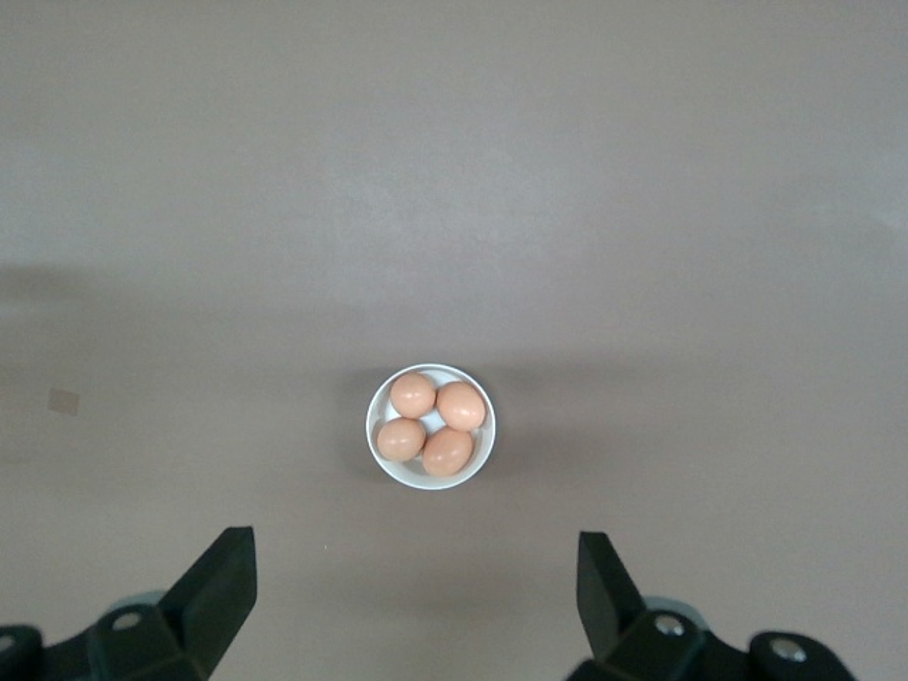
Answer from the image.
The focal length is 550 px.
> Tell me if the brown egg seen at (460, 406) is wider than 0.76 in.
yep
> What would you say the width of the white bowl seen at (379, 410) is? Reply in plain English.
Measured across, the white bowl seen at (379, 410) comes to 4.7 in.
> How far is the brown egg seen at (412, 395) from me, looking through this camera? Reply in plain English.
The brown egg seen at (412, 395) has a depth from the camera of 19.6 in.
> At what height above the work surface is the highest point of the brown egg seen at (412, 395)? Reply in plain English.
Measured up from the work surface, the highest point of the brown egg seen at (412, 395) is at 2.1 in.
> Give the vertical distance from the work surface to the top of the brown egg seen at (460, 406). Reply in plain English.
The top of the brown egg seen at (460, 406) is 1.9 in above the work surface.
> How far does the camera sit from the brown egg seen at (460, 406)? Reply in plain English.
The camera sees the brown egg seen at (460, 406) at a depth of 19.9 in.
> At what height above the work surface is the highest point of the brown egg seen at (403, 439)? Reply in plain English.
Measured up from the work surface, the highest point of the brown egg seen at (403, 439) is at 2.1 in.
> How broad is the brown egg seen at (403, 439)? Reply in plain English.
The real width of the brown egg seen at (403, 439) is roughly 1.7 in.
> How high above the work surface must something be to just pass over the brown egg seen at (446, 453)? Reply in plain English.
The top of the brown egg seen at (446, 453) is 2.0 in above the work surface.
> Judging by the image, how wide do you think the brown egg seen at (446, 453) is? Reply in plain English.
Measured across, the brown egg seen at (446, 453) comes to 1.7 in.
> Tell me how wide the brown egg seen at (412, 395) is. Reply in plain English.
The brown egg seen at (412, 395) measures 1.6 in across.
